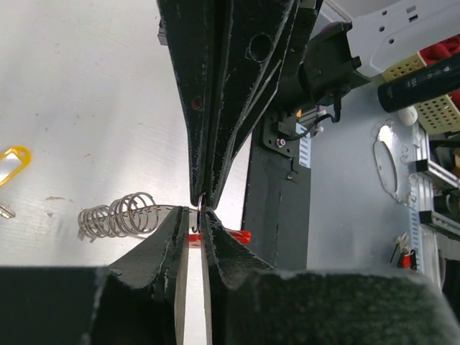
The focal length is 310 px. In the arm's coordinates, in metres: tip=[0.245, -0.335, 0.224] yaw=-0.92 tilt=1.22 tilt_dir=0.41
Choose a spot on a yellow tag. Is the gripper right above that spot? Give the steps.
Yellow tag: at (5, 166)
Where the gripper would land: (89, 238)
Gap right in the picture: about -0.083 m
Gap up in the picture: about 0.061 m
Picture right, in the arm's axes = (cos(yaw), sin(yaw)) = (cos(-0.92), sin(-0.92)) = (0.606, -0.796)
Picture up, in the arm's axes = (-sin(yaw), cos(yaw)) = (0.796, 0.606)
Move = gap right * picture right + gap up * picture up = -0.083 * (0.606, -0.796) + 0.061 * (0.796, 0.606) = (-0.002, 0.103) m
Target = tip + move = (0.245, -0.335) + (-0.002, 0.103) = (0.243, -0.232) m
Length of the move = sqrt((-0.002)^2 + 0.103^2) = 0.103 m
Lined up (within 0.02 m)? 0.103 >= 0.02, so no
